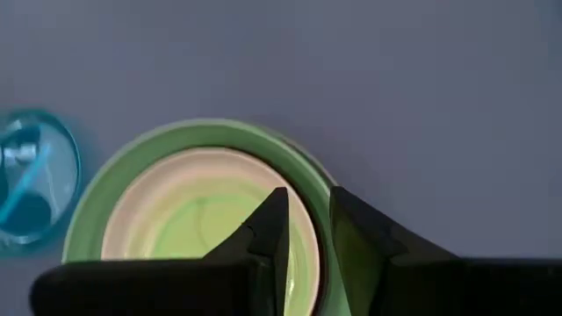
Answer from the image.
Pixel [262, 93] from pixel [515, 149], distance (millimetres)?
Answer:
229
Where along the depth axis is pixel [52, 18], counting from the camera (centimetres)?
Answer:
34.1
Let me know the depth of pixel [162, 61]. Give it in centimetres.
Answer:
30.7
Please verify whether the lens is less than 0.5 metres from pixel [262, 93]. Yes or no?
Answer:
Yes.
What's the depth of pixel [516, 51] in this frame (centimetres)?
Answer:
25.0
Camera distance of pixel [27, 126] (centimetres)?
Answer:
31.9
